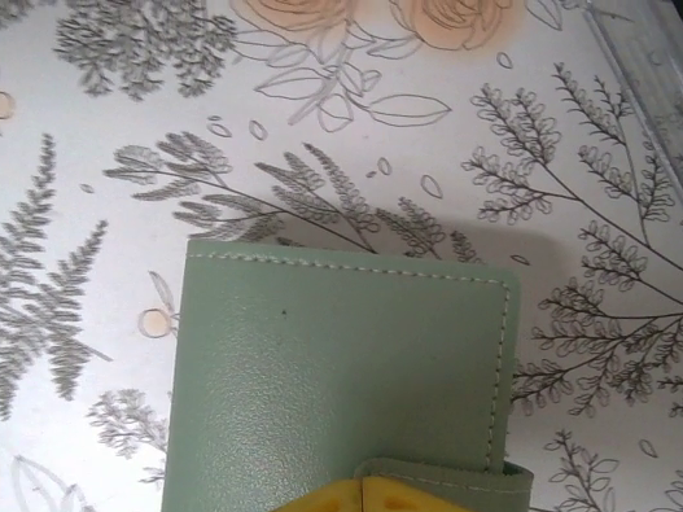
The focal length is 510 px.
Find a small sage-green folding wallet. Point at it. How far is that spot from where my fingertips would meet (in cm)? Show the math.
Where the fingertips would meet: pixel (361, 503), depth ≈ 9.3 cm
Small sage-green folding wallet: pixel (329, 366), depth ≈ 10.6 cm
Ahead = object depth - fingertip depth = 10.6 - 9.3 = 1.3 cm
Right of the fingertips ≈ -0.6 cm
Down from the fingertips ≈ -2.4 cm
Distance = √(ahead² + right² + down²) = √(1.3² + (-0.6)² + (-2.4)²) = 2.8 cm
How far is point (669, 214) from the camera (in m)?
0.126
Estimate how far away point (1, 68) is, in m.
0.136
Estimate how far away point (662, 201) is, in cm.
12.7
